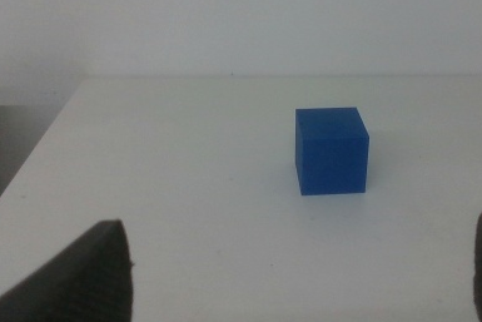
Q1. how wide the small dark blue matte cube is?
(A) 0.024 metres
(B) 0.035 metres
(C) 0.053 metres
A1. C

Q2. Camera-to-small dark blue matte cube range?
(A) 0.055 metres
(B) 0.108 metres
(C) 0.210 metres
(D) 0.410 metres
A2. D

